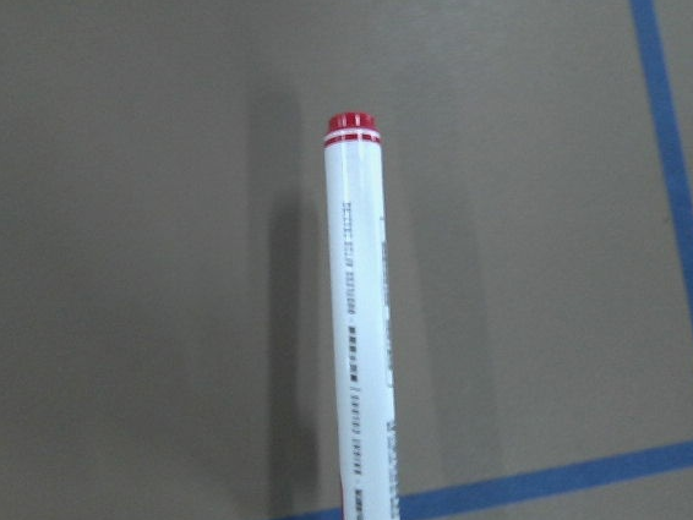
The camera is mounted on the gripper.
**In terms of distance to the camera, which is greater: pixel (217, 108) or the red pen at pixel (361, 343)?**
Pixel (217, 108)

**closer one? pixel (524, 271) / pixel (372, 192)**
Pixel (372, 192)

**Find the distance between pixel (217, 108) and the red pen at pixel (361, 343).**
Approx. 9 cm

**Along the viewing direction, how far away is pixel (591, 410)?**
Approx. 19 cm

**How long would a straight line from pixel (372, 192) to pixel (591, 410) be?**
Approx. 12 cm

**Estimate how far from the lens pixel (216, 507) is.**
Approx. 17 cm

